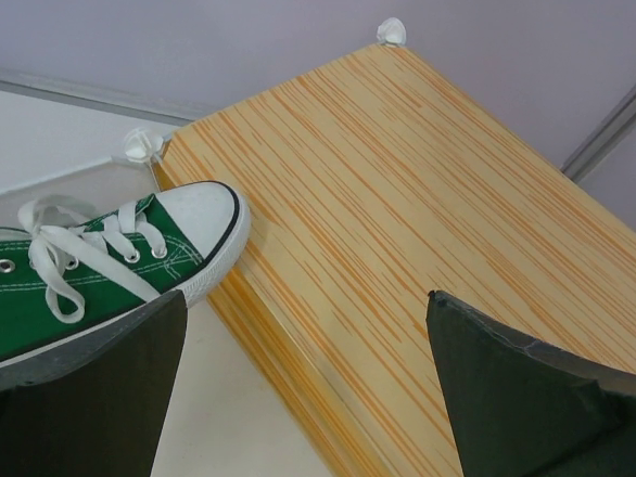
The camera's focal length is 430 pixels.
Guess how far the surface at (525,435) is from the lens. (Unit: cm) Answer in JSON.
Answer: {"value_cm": 8.2}
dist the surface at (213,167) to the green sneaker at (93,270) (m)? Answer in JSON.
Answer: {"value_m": 0.149}
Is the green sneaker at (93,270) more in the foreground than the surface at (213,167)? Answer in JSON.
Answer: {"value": true}
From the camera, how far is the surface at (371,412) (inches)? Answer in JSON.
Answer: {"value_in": 10.8}
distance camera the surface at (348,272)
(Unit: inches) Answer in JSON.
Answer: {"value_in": 12.8}
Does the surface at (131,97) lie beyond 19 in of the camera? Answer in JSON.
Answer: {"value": true}
